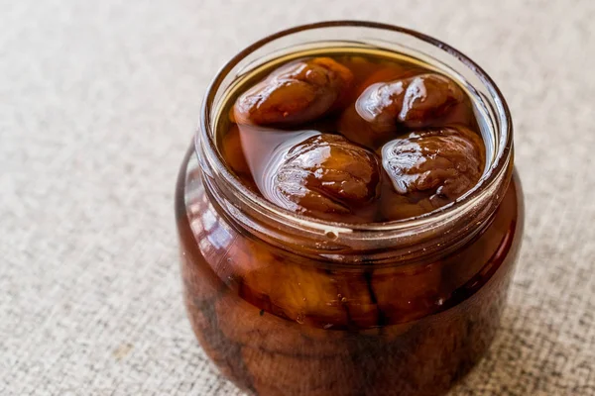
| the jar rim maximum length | 6.7 centimetres. |
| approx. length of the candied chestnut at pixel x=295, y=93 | 2.9 centimetres. |
